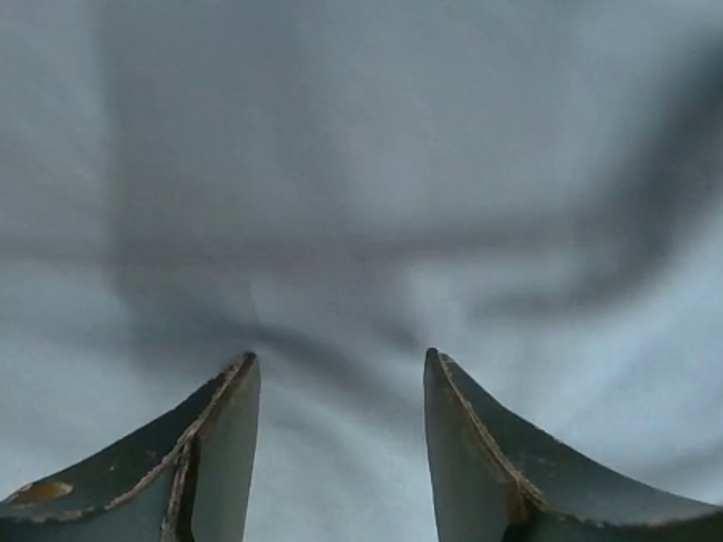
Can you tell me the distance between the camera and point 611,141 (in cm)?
15.3

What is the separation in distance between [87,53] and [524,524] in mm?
110

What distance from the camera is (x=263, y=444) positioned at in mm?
162

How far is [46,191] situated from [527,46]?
0.105 meters

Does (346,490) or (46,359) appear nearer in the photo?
(46,359)

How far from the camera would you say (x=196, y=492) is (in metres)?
0.087

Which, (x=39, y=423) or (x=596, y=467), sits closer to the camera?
(x=596, y=467)

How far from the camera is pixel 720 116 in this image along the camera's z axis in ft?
0.516

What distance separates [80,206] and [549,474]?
0.103m

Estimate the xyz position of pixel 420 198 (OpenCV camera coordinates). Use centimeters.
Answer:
(1.3, -1.6, 14.7)

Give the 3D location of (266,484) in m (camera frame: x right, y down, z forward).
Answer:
(-0.025, 0.057, 0.167)

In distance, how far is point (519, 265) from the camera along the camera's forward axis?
16.0cm

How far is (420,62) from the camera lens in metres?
0.135

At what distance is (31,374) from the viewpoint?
140mm

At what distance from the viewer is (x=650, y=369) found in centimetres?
18.3

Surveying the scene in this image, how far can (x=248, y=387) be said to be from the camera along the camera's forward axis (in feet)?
0.430

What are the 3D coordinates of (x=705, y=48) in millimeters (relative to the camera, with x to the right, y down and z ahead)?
(79, -51, 150)

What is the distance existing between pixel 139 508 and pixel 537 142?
118 mm

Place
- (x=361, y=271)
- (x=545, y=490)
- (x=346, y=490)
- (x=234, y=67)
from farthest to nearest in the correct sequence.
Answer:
(x=346, y=490) > (x=361, y=271) > (x=234, y=67) > (x=545, y=490)

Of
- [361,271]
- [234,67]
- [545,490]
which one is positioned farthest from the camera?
[361,271]

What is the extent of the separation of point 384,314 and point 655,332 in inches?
3.14
